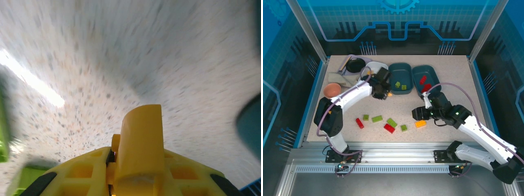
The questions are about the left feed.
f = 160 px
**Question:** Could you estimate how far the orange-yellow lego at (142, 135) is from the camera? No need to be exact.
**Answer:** Around 7 cm.

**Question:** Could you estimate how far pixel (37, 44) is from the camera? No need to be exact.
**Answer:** Around 9 cm.

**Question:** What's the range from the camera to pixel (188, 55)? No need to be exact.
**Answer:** Around 13 cm.

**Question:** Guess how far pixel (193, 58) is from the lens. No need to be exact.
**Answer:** Around 14 cm.

